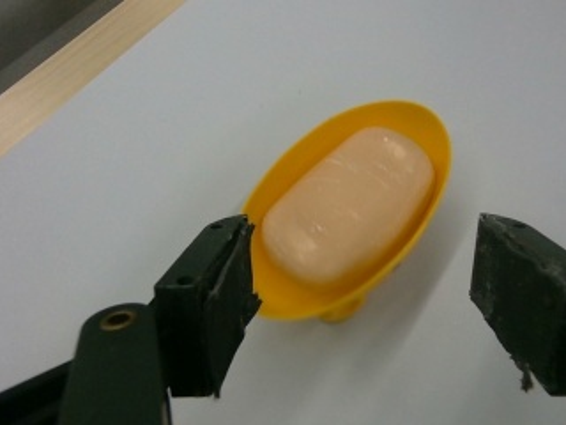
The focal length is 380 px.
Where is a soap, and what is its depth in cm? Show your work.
Location: (336, 220)
Endpoints: (286, 272), (414, 144)
Span in pixels = √((414 − 286)² + (272 − 144)²) = 181 px
Actual span ≈ 9.2 cm
Depth = focal length × actual span / span in pixels = 380 × 9.2 / 181 = 19.3 cm
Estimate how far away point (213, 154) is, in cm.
25.9
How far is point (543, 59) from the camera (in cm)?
27.4
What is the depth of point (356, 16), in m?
0.315
